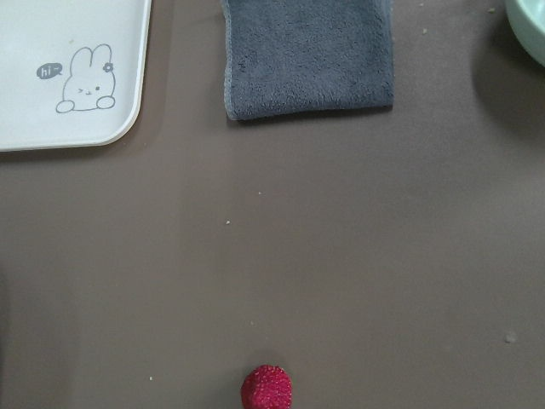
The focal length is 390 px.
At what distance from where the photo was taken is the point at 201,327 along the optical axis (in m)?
0.278

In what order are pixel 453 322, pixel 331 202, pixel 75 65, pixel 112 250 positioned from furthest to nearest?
pixel 75 65, pixel 112 250, pixel 331 202, pixel 453 322

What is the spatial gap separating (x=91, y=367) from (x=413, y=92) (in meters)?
0.308

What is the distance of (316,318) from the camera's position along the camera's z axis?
0.856 ft

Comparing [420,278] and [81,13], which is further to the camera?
[81,13]

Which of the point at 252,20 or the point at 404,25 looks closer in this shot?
the point at 404,25

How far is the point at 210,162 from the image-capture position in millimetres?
304

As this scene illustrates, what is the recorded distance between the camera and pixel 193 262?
0.290m

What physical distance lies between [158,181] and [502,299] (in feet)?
0.827

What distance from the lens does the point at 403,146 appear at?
0.887ft

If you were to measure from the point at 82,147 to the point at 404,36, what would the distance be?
0.274 metres

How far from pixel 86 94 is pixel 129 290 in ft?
0.582

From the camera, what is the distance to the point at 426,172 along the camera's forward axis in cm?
26.3

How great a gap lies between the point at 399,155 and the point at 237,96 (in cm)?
12.4

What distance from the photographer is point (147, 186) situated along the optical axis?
0.313 meters

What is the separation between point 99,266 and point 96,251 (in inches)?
0.47

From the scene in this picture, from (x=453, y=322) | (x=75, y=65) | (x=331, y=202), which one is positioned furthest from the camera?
(x=75, y=65)

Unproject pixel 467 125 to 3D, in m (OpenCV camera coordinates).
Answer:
(0.129, -0.052, 0.263)

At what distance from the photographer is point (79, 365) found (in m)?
0.295

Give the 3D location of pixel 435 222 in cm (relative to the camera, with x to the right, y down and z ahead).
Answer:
(10.5, 1.3, 25.5)

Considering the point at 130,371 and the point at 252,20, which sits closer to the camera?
the point at 130,371

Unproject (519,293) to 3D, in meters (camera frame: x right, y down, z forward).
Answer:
(0.148, 0.054, 0.235)

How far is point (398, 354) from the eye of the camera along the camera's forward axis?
244 mm
